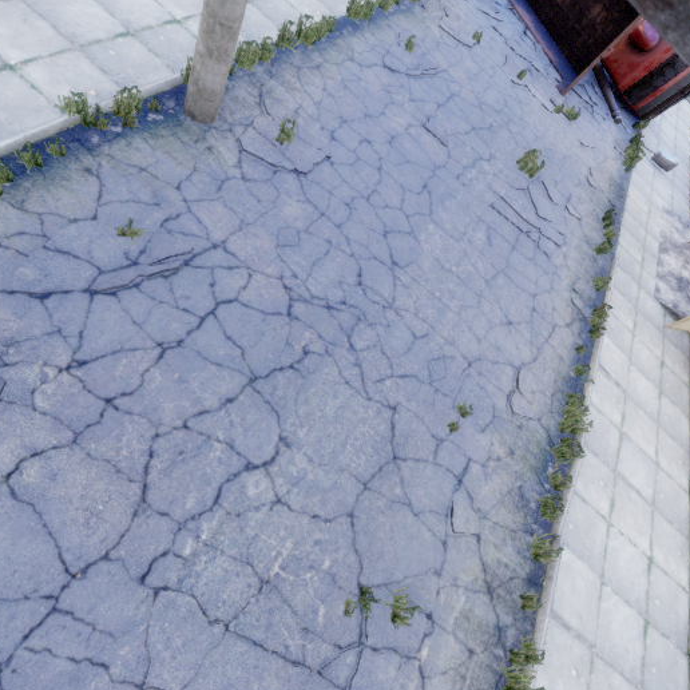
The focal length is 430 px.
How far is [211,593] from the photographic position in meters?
4.22

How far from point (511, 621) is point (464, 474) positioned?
6.19 feet

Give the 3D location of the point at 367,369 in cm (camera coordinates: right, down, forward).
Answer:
(32, 35, 615)

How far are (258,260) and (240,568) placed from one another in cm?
386

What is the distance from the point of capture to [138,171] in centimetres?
571

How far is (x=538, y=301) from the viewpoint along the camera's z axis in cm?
885

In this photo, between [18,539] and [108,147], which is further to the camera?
[108,147]

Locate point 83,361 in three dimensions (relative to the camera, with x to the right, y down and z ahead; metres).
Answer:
(-2.75, 0.17, 4.50)

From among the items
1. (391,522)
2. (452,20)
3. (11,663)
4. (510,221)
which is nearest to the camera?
(11,663)

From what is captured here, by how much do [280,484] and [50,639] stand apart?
2335mm

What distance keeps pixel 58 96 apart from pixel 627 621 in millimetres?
10739

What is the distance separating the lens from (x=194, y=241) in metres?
5.69

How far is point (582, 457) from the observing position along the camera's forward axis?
24.0 feet

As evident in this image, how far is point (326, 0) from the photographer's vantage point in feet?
32.1

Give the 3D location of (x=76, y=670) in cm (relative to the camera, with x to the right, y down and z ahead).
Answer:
(-222, 269, 357)

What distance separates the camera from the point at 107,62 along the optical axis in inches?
244

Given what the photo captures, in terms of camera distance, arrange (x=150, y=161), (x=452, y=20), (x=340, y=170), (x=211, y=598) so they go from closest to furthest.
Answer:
(x=211, y=598) → (x=150, y=161) → (x=340, y=170) → (x=452, y=20)

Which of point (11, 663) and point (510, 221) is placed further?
point (510, 221)

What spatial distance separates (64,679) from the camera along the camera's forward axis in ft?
11.5

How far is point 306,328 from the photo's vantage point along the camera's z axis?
5.96 m

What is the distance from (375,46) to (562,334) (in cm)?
786

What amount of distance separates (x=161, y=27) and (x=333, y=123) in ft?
10.4

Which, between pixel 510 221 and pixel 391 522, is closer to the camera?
pixel 391 522
